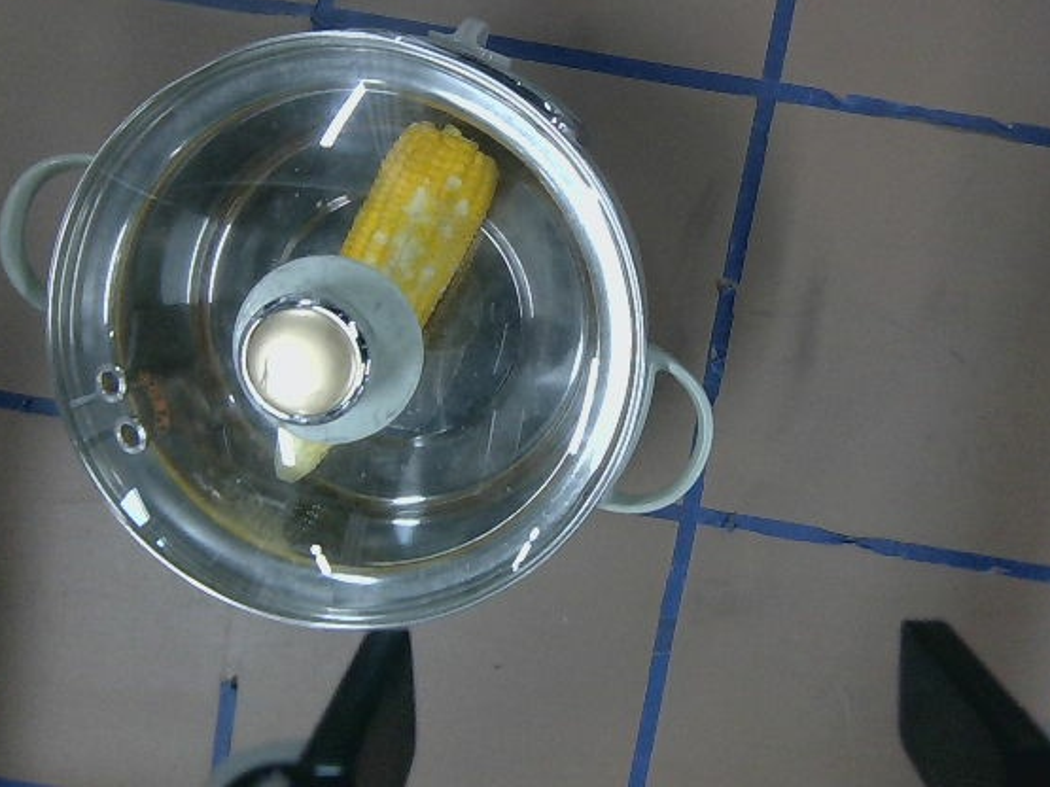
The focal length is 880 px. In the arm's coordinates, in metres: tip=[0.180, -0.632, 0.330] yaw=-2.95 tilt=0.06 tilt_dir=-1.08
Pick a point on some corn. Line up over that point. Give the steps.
Corn: at (428, 199)
Spot straight below the gripper: (627, 449)
Error right in the picture ≈ -0.085 m
Error up in the picture ≈ 0.106 m
Picture right, in the arm's axes = (cos(yaw), sin(yaw)) = (cos(-2.95), sin(-2.95)) = (-0.982, -0.190)
Picture up, in the arm's axes = (-sin(yaw), cos(yaw)) = (0.190, -0.982)
Move = error right · picture right + error up · picture up = -0.085 · (-0.982, -0.190) + 0.106 · (0.190, -0.982) = (0.104, -0.088) m
Goal = tip + move = (0.180, -0.632) + (0.104, -0.088) = (0.284, -0.720) m
Length of the move = √(0.104² + (-0.088)²) = 0.136 m
Already lined up (within 0.02 m)? 0.136 ≥ 0.02, so no
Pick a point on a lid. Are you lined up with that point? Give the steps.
Lid: at (379, 460)
Spot straight below the gripper: (627, 449)
Error right in the picture ≈ -0.124 m
Error up in the picture ≈ -0.019 m
Picture right, in the arm's axes = (cos(yaw), sin(yaw)) = (cos(-2.95), sin(-2.95)) = (-0.982, -0.190)
Picture up, in the arm's axes = (-sin(yaw), cos(yaw)) = (0.190, -0.982)
Move = error right · picture right + error up · picture up = -0.124 · (-0.982, -0.190) + (-0.019) · (0.190, -0.982) = (0.118, 0.042) m
Goal = tip + move = (0.180, -0.632) + (0.118, 0.042) = (0.298, -0.590) m
Length of the move = √(0.118² + 0.042²) = 0.125 m
Lined up (within 0.02 m)? 0.125 ≥ 0.02, so no
